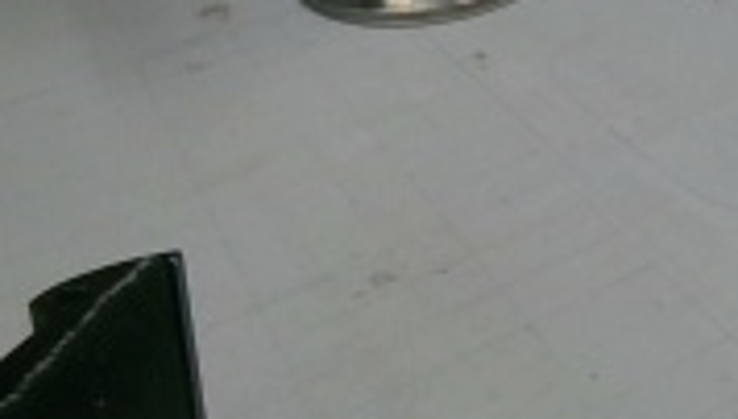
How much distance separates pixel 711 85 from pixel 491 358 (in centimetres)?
16.9

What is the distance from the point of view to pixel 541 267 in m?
0.297

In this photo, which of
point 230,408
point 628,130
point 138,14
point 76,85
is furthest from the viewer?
point 138,14

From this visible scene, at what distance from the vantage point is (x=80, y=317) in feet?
0.256

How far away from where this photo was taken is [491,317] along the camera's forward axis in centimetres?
28.5

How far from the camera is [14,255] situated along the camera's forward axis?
0.362 metres

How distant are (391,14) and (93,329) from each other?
38.6 cm

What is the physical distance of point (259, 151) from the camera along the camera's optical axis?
385 mm

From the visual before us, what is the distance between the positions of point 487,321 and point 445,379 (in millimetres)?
26

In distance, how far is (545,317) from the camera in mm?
280

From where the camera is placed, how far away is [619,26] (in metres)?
0.409

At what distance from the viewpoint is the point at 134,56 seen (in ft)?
1.543

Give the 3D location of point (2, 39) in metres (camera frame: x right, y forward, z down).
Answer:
(-0.187, 0.513, -0.088)

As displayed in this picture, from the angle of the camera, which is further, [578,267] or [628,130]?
[628,130]

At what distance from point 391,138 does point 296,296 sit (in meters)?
0.091

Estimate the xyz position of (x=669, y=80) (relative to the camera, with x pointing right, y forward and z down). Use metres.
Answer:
(0.127, 0.368, -0.055)

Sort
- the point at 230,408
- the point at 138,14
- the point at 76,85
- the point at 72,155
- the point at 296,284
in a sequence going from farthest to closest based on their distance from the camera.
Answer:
1. the point at 138,14
2. the point at 76,85
3. the point at 72,155
4. the point at 296,284
5. the point at 230,408

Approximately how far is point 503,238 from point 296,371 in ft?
0.275

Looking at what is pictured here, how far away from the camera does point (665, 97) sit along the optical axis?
36.0 centimetres

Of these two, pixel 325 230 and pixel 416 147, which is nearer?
pixel 325 230

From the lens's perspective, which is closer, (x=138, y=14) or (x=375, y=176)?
(x=375, y=176)

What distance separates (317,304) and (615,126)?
138mm

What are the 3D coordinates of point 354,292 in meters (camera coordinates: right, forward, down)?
(-0.004, 0.307, 0.028)
